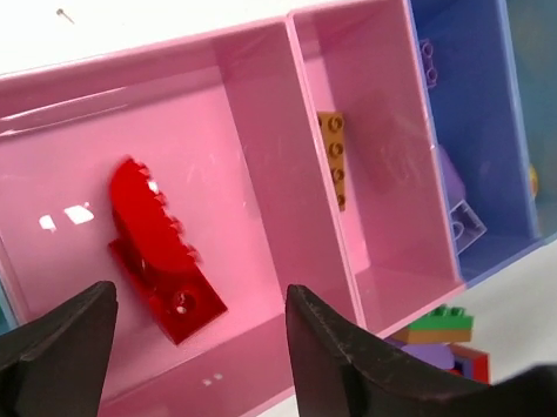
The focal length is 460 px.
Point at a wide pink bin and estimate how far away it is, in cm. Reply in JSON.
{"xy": [260, 121], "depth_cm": 25.1}
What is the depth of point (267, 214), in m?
0.279
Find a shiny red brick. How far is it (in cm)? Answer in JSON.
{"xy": [156, 244], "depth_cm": 21.9}
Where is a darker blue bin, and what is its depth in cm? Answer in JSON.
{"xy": [471, 74], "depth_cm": 29.1}
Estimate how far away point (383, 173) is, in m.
0.286
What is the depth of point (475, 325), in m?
0.384
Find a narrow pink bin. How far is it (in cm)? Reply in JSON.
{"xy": [383, 99], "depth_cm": 26.6}
